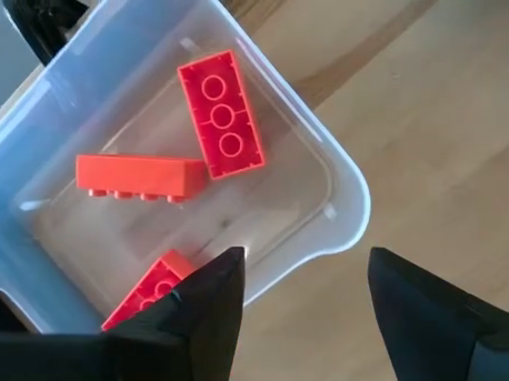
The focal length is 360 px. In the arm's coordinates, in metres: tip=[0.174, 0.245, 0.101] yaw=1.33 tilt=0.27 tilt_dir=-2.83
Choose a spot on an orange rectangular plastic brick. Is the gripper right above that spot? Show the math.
Orange rectangular plastic brick: pixel (148, 177)
Going straight down, the gripper lands at: (324, 213)
Offset right in the picture ~ -0.094 m
Offset up in the picture ~ 0.023 m
Picture right, in the arm's axes = (cos(yaw), sin(yaw)) = (cos(1.33), sin(1.33)) = (0.238, 0.971)
Picture up, in the arm's axes = (-sin(yaw), cos(yaw)) = (-0.971, 0.238)
Move = offset right * picture right + offset up * picture up = -0.094 * (0.238, 0.971) + 0.023 * (-0.971, 0.238) = (-0.045, -0.086) m
Target = tip + move = (0.174, 0.245) + (-0.045, -0.086) = (0.129, 0.159) m
Length of the move = sqrt((-0.045)**2 + (-0.086)**2) = 0.097 m
Lined up (within 0.02 m)? 0.097 >= 0.02, so no
